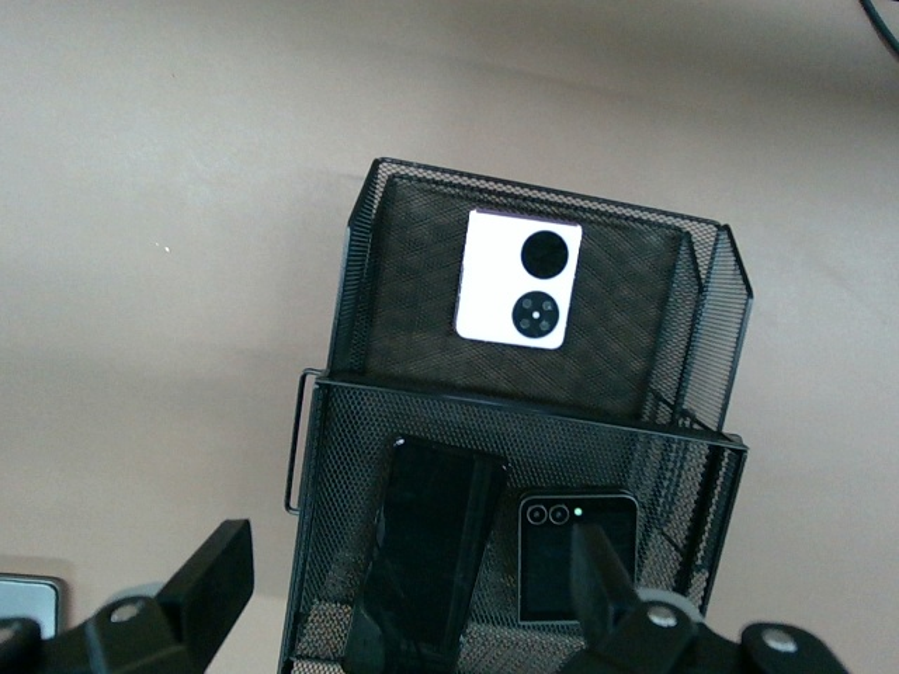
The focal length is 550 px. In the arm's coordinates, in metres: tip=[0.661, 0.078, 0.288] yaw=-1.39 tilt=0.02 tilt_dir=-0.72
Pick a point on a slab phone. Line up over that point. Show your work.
Slab phone: pixel (430, 546)
Spot straight below the gripper: (432, 374)
Error right in the image ≈ -0.001 m
Error up in the image ≈ -0.081 m
Image right, in the arm's axes = (cos(yaw), sin(yaw)) = (cos(-1.39), sin(-1.39)) = (0.180, -0.984)
Image up, in the arm's axes = (-sin(yaw), cos(yaw)) = (0.984, 0.180)
Move = error right * image right + error up * image up = -0.001 * (0.180, -0.984) + (-0.081) * (0.984, 0.180) = (-0.080, -0.014) m
New position = tip + move = (0.661, 0.078) + (-0.080, -0.014) = (0.581, 0.064) m
Length of the move = sqrt((-0.080)^2 + (-0.014)^2) = 0.081 m
Already lined up (within 0.02 m)? 0.081 >= 0.02, so no
